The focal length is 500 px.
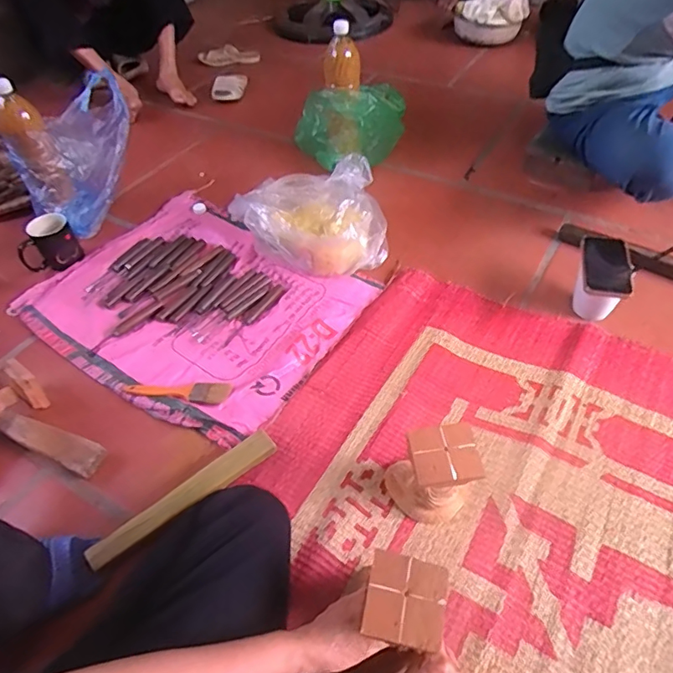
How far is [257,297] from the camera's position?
973mm

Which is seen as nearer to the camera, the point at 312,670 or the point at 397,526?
the point at 312,670

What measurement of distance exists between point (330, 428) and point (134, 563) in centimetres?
32.3

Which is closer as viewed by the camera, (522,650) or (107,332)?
(522,650)

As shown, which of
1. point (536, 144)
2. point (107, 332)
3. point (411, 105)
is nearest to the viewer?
point (107, 332)

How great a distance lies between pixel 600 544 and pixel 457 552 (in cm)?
19.1

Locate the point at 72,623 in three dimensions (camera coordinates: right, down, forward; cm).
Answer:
(-29.4, 31.9, 55.4)

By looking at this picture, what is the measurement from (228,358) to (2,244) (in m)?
0.562

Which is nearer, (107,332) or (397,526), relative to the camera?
(397,526)

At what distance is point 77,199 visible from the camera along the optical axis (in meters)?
1.081

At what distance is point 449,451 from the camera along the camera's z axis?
0.572 metres

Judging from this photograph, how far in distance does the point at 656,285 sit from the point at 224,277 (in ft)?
2.732

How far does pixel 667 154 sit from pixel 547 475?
1.879 ft

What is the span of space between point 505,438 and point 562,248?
482 mm

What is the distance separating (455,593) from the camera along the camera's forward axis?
62.3cm

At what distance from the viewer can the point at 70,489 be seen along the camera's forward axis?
730 millimetres

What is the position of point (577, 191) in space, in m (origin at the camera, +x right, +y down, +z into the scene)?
(0.553, -0.333, 1.141)

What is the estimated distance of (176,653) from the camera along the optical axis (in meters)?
0.432

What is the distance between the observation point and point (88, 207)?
108.0cm

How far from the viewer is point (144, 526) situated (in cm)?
66.7

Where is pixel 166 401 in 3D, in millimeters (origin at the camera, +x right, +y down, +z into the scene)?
(-276, 105, 810)

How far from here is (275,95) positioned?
144.5 cm

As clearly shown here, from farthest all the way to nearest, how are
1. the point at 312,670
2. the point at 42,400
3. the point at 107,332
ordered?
the point at 107,332, the point at 42,400, the point at 312,670
